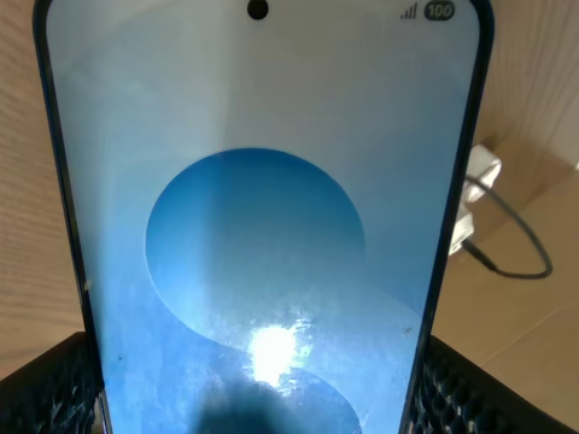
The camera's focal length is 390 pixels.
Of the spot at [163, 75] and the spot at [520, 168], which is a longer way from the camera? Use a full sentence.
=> Comparing the spot at [520, 168] and the spot at [163, 75], the more distant object is the spot at [520, 168].
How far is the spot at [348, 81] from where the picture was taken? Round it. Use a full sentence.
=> Looking through the camera, the spot at [348, 81] is about 7 cm away.
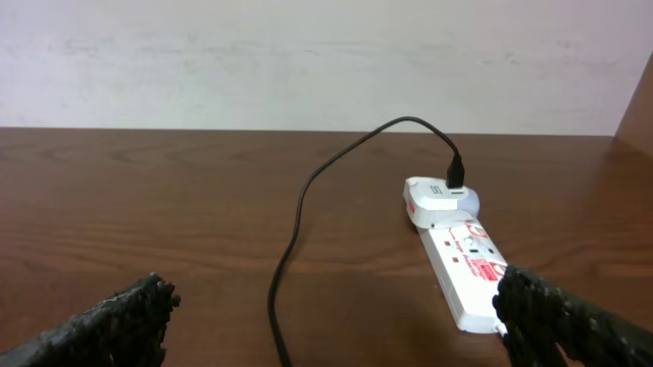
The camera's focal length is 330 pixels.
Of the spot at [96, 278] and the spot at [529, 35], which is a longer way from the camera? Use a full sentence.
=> Comparing the spot at [529, 35] and the spot at [96, 278], the more distant object is the spot at [529, 35].
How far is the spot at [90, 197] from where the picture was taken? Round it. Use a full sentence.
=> Looking through the camera, the spot at [90, 197] is about 42 cm away.
